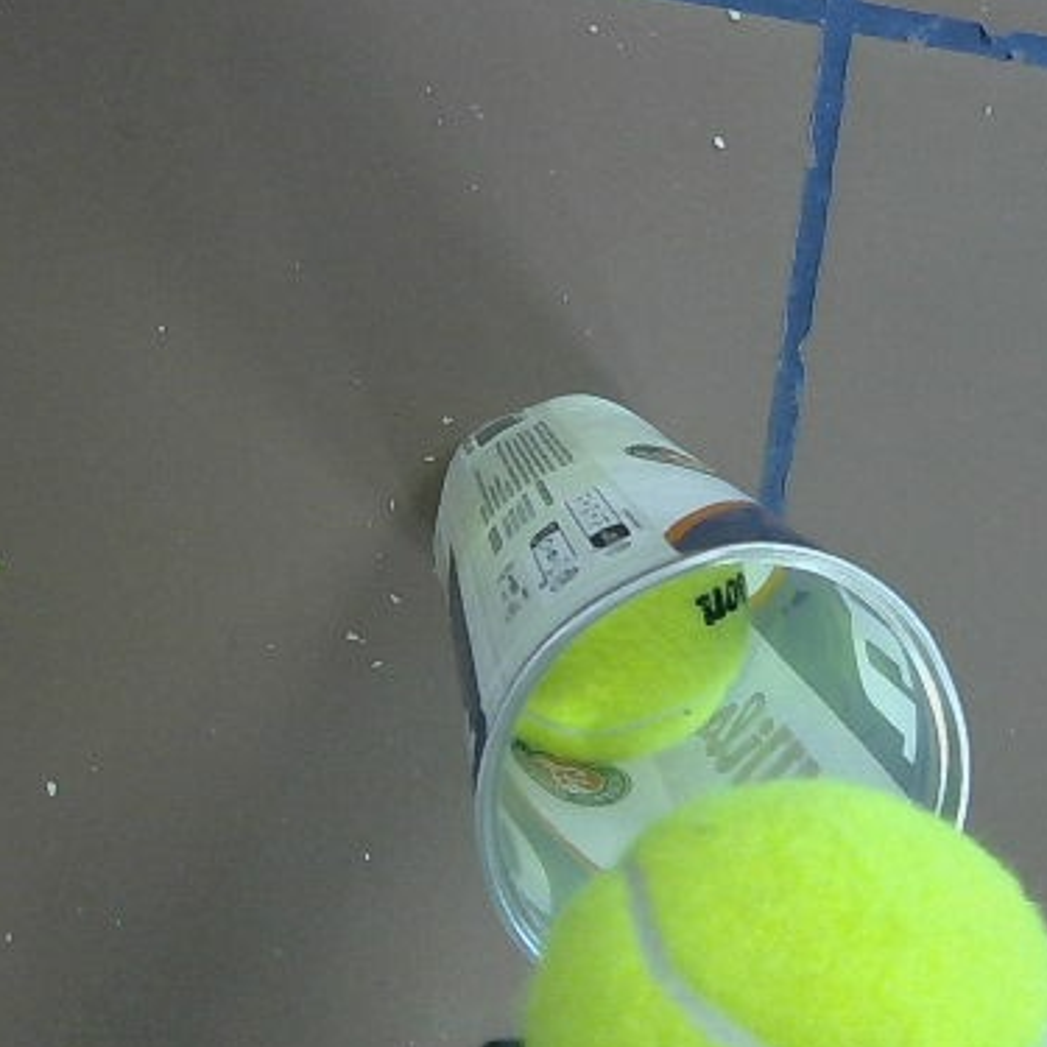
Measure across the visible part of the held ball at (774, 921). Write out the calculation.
Physical size: about 6.1 cm
Endpoints: (557, 921), (1042, 921)
Size in pixels = 1042 - 557 = 485 px
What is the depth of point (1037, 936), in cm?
15.8
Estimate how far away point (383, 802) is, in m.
0.396
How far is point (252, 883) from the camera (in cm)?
39.0
